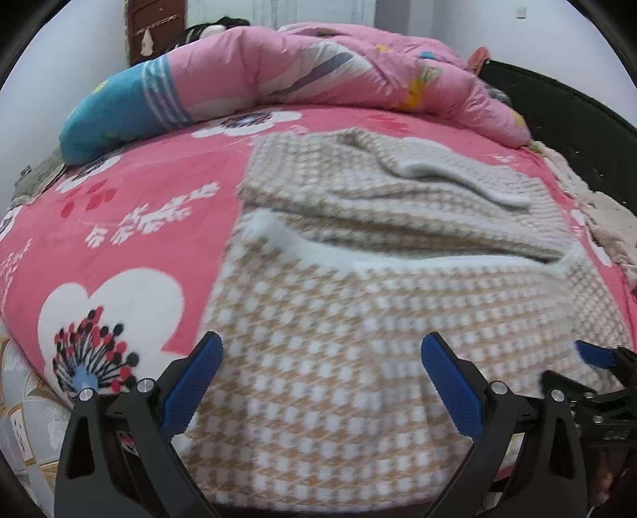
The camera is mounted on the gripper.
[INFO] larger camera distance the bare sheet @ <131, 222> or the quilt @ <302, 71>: The quilt
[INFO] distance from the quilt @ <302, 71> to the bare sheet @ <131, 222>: 556mm
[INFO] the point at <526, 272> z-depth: 152mm
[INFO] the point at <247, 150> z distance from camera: 339mm
